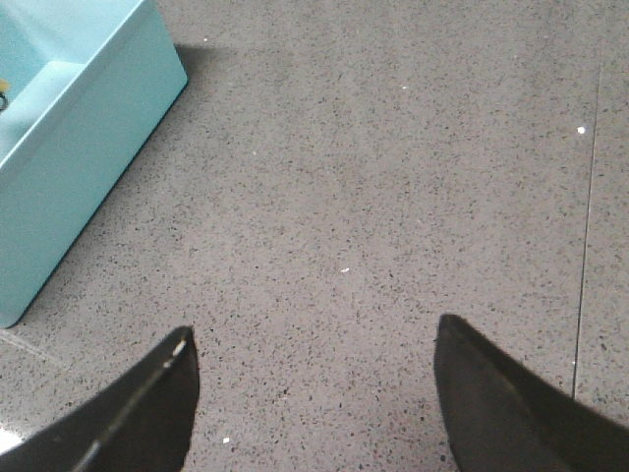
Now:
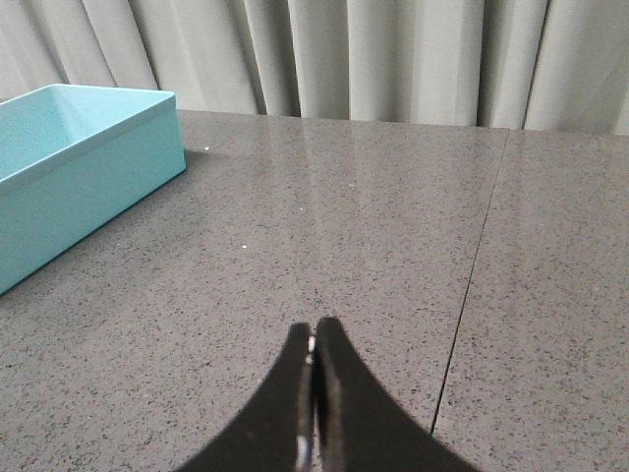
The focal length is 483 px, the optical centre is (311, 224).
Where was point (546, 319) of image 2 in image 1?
out of view
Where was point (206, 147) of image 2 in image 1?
[205, 38]
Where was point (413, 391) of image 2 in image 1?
hidden
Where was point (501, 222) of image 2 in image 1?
[617, 136]
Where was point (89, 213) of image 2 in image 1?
[94, 181]
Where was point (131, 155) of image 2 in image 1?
[120, 94]
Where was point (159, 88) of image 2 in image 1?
out of view
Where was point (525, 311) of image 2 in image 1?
out of view
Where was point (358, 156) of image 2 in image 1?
[405, 32]
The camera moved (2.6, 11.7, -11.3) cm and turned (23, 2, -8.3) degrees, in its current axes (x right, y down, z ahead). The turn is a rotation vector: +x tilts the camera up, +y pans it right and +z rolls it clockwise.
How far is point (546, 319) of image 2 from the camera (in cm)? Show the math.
In image 1: out of view, so can't triangulate
Depth: about 36.4 cm
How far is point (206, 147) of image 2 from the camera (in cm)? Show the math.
In image 1: (205, 38)
Lens distortion: small
Corrected for the turn = (205, 38) rotated by (-23, -2, 8.3) degrees = (208, 226)
Shift in y = 226 - 147 = 79 px
Pixels from centre = 226 - 224 = 2 px
Depth = (focal length * move down - pixels from centre * move ahead) / shift = (483 * 11.7 - 2 * (-11.3)) / 79 = (5651.1 - (-22.6)) / 79 = 5673.7 / 79 = 71.8 cm
